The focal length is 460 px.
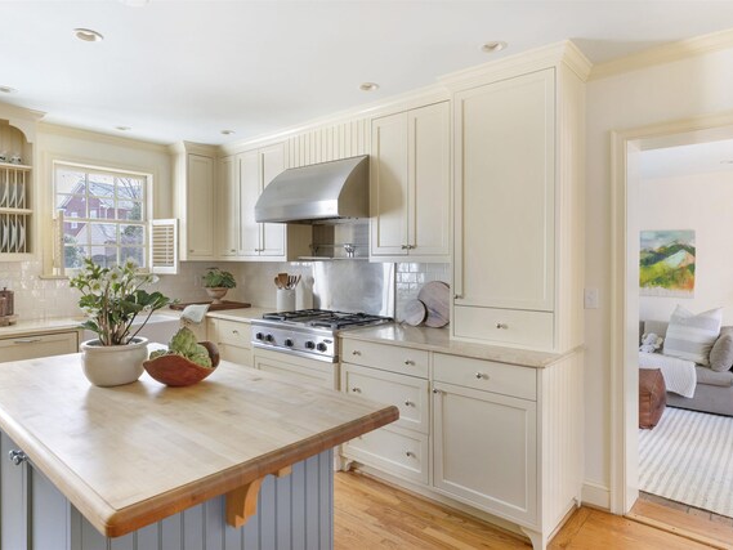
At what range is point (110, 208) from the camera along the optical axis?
14.2 ft

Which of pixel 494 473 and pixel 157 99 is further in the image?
pixel 157 99

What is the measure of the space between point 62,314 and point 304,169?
7.87 feet

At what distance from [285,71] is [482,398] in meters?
2.14

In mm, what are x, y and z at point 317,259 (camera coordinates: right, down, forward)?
(-409, -131, 3913)

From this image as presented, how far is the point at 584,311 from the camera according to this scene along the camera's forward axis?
261cm

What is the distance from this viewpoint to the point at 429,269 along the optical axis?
3.34m

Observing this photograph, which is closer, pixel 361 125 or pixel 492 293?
pixel 492 293

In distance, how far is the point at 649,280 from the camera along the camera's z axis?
5.65 metres

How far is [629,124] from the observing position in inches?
96.5

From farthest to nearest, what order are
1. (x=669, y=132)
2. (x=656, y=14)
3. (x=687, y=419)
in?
(x=687, y=419)
(x=669, y=132)
(x=656, y=14)

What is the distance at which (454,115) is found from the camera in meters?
2.65

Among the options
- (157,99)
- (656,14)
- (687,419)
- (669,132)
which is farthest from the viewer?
(687,419)

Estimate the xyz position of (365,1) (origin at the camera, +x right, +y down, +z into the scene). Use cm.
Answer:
(0, -115, 195)

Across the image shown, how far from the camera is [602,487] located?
8.40ft

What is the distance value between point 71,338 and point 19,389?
1999 mm

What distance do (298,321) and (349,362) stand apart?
67cm

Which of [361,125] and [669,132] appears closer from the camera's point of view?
[669,132]

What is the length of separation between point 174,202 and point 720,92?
4.29 metres

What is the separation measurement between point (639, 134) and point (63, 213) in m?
4.27

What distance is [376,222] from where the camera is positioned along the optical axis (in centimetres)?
327

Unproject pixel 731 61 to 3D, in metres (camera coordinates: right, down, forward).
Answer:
(1.74, -1.02, 2.16)

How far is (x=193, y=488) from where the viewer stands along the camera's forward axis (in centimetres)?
99
